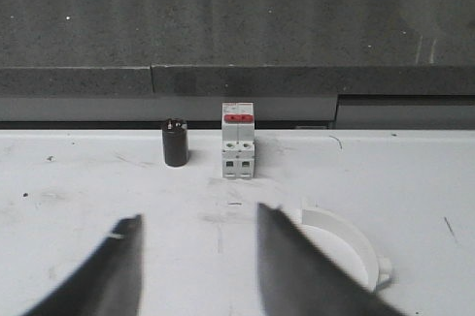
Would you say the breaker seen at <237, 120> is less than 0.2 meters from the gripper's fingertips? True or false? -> false
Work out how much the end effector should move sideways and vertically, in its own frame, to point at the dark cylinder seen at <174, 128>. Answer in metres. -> left: 0.029 meters and down: 0.129 meters
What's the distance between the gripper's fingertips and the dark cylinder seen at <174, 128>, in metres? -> 0.429 meters
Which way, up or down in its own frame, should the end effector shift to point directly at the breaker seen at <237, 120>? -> down
